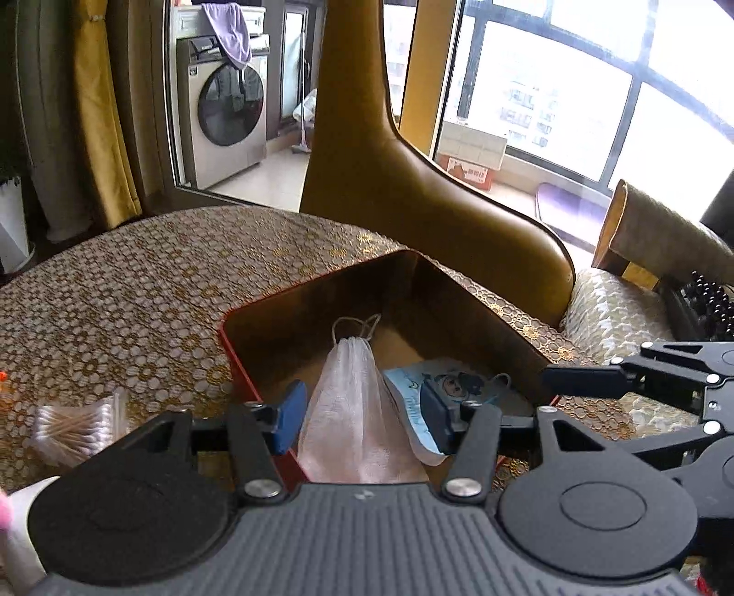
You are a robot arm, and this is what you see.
Along the camera's viewing axis, the spot at pixel 169,308 is 296 mm out.
distance from the spot at pixel 433,241 to the spot at pixel 169,308 is roughly 486 mm
Of the spot at pixel 298,30 and the spot at pixel 122,303, the one in front from the camera's view is the spot at pixel 122,303.
From the camera's viewpoint, the closer of the spot at pixel 433,241 and the spot at pixel 84,408 is the spot at pixel 84,408.
